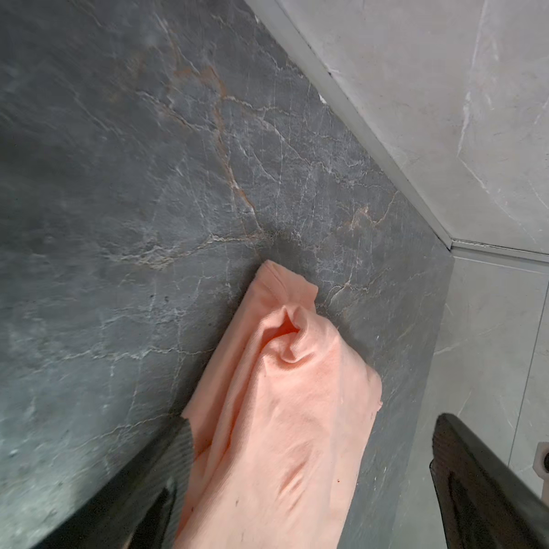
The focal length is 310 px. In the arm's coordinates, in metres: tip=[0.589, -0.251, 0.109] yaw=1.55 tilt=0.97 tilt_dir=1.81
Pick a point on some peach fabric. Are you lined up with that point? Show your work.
Peach fabric: pixel (285, 403)
Where the gripper would land if it went straight down: (157, 353)
Gap right in the picture ≈ 0.052 m
Gap up in the picture ≈ -0.044 m
Picture right, in the arm's axes = (cos(yaw), sin(yaw)) = (cos(1.55), sin(1.55)) = (0.021, 1.000)
Picture up, in the arm's axes = (-sin(yaw), cos(yaw)) = (-1.000, 0.021)
Move = gap right × picture right + gap up × picture up = 0.052 × (0.021, 1.000) + (-0.044) × (-1.000, 0.021) = (0.045, 0.051) m
Target = tip + move = (0.589, -0.251) + (0.045, 0.051) = (0.634, -0.200) m
Length of the move = √(0.045² + 0.051²) = 0.068 m
Lined up (within 0.02 m)? 0.068 ≥ 0.02, so no
